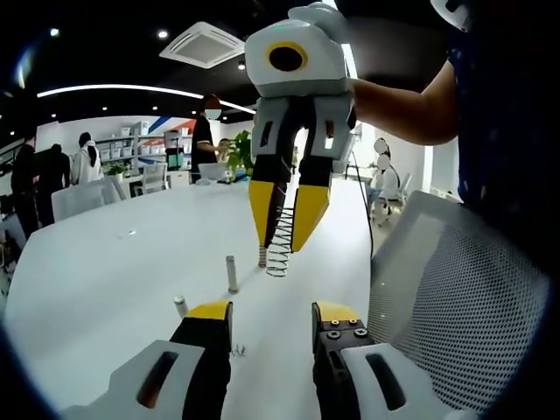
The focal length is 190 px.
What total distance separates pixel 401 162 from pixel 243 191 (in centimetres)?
446.0

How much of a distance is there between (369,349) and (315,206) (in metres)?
0.091

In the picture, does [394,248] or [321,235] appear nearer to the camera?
[394,248]

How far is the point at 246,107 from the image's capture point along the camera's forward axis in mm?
5315

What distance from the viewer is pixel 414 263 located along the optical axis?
0.217 m

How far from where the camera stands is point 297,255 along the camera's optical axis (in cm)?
36.6

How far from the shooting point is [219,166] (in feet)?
4.640

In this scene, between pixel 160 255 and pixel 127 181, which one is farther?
pixel 127 181

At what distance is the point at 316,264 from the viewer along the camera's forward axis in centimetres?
33.0

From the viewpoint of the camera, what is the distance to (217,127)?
5.961m

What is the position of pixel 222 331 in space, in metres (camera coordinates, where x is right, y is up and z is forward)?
(-0.026, -0.053, 0.071)

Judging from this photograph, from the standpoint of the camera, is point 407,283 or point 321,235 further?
point 321,235

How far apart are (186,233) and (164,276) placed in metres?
0.199

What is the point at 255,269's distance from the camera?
12.32 inches

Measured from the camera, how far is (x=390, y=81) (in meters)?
2.601

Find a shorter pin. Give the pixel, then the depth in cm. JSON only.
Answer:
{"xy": [179, 306], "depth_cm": 14.8}

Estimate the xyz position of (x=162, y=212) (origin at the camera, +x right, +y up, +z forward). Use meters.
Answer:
(-0.448, 0.018, 0.616)

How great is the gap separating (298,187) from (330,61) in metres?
0.099
